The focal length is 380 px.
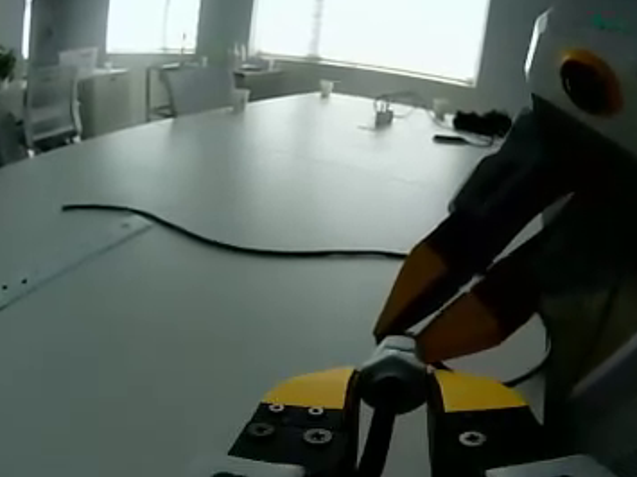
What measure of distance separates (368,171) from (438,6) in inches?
77.46

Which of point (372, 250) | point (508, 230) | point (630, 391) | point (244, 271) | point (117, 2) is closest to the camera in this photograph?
point (508, 230)

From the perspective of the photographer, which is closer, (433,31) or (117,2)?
(433,31)

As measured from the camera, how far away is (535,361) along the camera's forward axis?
1.125 ft

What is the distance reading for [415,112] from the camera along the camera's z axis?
170.2cm

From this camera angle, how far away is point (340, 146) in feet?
3.37

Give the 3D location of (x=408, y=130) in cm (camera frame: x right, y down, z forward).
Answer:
(31.8, -39.2, 130.2)

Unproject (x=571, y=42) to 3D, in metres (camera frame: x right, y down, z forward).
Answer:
(0.085, -0.068, 0.096)

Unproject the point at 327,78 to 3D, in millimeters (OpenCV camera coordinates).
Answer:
(37, -1201, 2683)

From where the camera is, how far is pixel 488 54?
6.517ft

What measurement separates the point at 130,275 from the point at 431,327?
1.365 ft

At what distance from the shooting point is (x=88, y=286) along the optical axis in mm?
415

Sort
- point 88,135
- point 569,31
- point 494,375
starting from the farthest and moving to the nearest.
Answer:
point 88,135 > point 494,375 > point 569,31

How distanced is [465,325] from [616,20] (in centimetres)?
12.9

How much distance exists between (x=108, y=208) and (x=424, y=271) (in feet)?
1.99

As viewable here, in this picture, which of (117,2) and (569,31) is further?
(117,2)

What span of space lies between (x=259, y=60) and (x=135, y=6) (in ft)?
7.65

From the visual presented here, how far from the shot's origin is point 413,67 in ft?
7.76

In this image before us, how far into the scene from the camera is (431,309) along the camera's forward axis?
158 millimetres

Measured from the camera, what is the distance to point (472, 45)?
208.3 centimetres

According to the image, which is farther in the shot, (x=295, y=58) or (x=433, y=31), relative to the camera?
(x=295, y=58)

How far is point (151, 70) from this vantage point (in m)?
3.13

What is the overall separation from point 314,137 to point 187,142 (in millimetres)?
374
